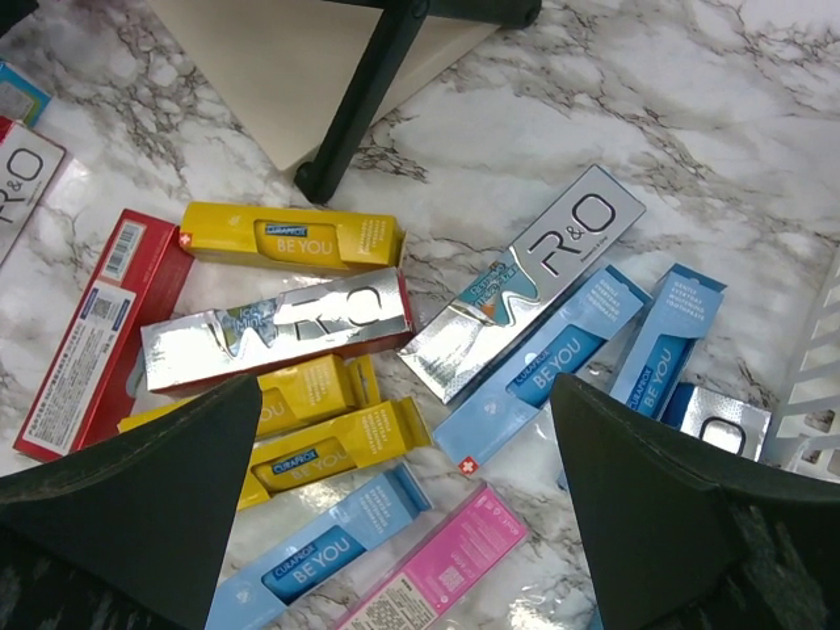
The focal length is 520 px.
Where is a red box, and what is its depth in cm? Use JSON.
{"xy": [88, 387], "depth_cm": 35.6}
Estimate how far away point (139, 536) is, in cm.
8.6
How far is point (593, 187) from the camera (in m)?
0.343
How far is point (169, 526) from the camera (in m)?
0.096
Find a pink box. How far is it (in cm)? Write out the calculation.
Position in the image: (482, 530)
Opposite edges: (410, 554), (455, 601)
Span in the image = √((455 - 410)² + (601 - 554)²) = 65 px
Actual span ≈ 3.9 cm
Distance = focal length · actual span / span in the image = 520 · 3.9 / 65 = 31.2 cm
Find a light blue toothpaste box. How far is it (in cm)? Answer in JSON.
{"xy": [687, 295], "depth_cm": 33.0}
